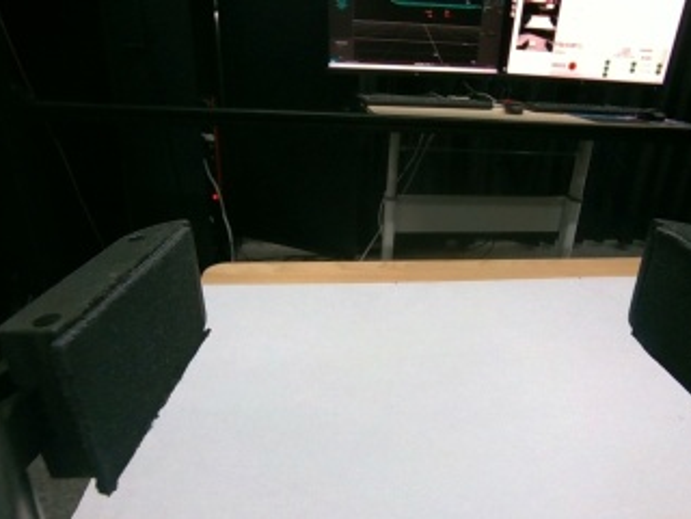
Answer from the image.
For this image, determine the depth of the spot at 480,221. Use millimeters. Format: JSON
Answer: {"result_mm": 1960}
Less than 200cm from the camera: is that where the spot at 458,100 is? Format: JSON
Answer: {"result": true}
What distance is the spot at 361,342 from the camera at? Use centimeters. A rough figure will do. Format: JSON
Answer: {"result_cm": 37}
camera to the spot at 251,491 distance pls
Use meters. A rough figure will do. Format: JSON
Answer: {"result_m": 0.24}
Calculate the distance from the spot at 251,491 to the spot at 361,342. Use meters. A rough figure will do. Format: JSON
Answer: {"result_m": 0.15}
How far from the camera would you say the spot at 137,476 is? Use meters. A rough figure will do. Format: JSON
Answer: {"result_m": 0.25}
